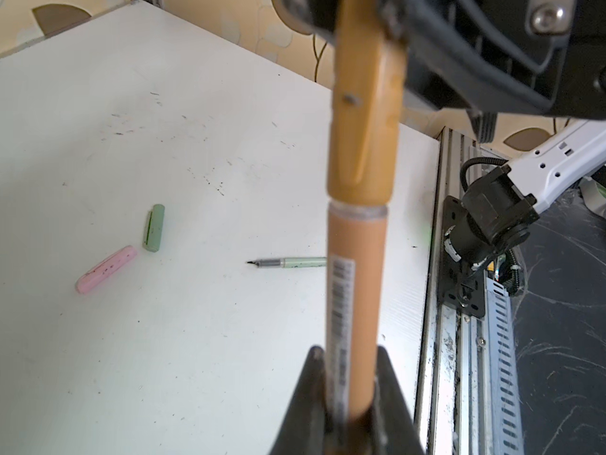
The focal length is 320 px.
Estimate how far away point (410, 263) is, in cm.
47.2
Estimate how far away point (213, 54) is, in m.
0.636
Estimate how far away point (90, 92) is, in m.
0.486
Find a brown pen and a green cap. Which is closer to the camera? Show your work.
Brown pen: at (353, 279), depth ≈ 5.8 cm
Green cap: at (154, 227), depth ≈ 37.9 cm
Comparison: 5.8 < 37.9
Closer to the camera: brown pen
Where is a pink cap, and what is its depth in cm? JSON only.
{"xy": [106, 269], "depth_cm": 33.7}
